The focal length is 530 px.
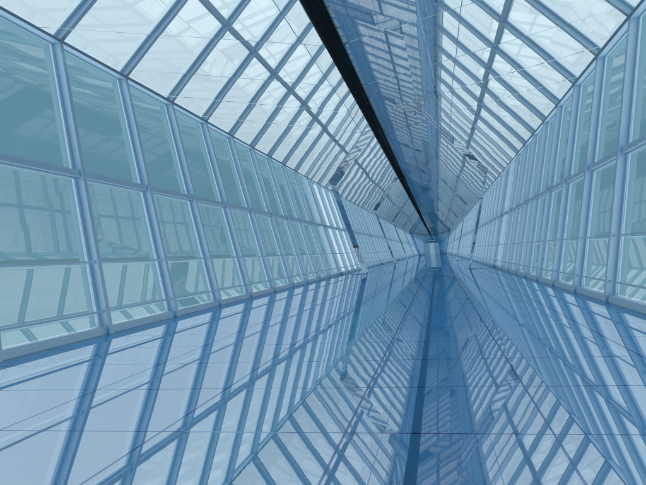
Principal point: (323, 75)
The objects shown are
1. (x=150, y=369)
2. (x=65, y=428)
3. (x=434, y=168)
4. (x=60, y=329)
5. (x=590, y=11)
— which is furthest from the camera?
(x=60, y=329)

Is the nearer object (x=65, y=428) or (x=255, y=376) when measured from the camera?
(x=65, y=428)

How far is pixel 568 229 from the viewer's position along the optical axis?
21.4m

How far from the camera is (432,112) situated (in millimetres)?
11997

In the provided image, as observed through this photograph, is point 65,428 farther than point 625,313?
No

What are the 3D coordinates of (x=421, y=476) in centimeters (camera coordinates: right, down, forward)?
(39, 161, 214)

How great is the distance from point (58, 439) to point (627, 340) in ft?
15.1

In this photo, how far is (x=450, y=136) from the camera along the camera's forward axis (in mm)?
15106

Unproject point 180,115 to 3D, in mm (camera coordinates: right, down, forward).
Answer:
(-10501, 2949, 39425)

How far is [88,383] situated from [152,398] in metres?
0.94

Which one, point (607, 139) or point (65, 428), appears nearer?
point (65, 428)

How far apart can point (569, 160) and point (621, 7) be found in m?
4.95

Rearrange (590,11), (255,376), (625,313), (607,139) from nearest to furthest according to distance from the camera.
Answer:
(255,376) < (625,313) < (590,11) < (607,139)

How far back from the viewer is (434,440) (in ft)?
8.34

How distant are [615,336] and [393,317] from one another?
307 cm

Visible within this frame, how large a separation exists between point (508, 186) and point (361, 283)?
1043cm

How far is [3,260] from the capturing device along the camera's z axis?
41320mm

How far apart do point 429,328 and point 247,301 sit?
6.42m

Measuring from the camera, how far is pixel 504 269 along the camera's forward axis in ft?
66.6

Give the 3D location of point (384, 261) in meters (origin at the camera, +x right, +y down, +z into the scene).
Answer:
(4.87, 14.71, 42.31)

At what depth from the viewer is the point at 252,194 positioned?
32.7m

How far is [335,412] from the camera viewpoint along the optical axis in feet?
10.1

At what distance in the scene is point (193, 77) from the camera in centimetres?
998
